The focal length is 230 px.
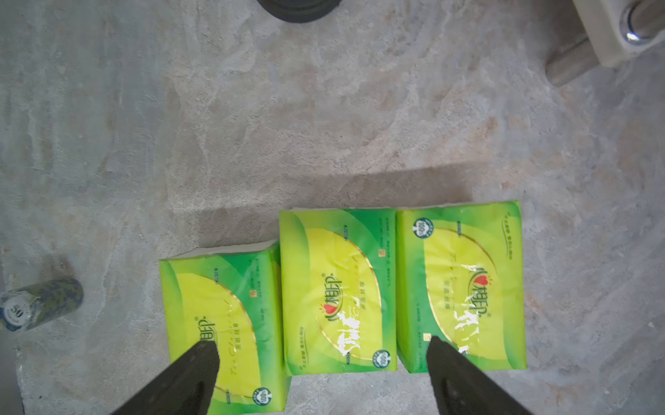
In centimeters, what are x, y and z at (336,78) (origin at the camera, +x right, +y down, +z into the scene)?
(1.3, -13.7, 24.3)

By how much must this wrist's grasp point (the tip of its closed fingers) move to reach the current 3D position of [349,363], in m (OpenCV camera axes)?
(0.021, 0.060, 0.094)

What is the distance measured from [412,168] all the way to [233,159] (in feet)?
0.627

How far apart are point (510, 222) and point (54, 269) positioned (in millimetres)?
456

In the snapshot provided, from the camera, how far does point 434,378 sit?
8.8 cm

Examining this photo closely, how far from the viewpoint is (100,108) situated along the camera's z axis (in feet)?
0.819

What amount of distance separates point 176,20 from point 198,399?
321 mm

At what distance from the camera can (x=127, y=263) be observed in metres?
0.257

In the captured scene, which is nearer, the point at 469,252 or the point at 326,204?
the point at 469,252

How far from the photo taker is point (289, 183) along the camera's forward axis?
0.249m

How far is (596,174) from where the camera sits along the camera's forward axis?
0.794ft

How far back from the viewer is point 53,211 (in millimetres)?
256

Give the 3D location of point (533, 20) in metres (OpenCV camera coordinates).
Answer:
(0.213, -0.188, 0.236)

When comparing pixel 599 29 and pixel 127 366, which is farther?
pixel 127 366

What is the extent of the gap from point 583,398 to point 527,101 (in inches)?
12.05

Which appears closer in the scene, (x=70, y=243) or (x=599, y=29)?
(x=599, y=29)

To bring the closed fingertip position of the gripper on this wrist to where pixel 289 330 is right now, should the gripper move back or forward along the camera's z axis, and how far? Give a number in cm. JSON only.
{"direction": "forward", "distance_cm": 9.5}

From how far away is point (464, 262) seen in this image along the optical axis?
18.2cm

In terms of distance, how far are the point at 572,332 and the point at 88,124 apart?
0.563 meters

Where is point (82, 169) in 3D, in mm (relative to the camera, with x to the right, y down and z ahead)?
(-263, -51, 253)

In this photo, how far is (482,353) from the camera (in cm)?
18.5

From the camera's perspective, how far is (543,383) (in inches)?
9.95

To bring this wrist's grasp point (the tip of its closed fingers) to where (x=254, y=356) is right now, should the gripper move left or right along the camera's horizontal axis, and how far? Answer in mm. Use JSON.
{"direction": "left", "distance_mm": 57}

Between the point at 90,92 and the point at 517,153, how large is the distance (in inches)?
18.01

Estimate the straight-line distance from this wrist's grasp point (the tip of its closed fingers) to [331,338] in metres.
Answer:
0.102
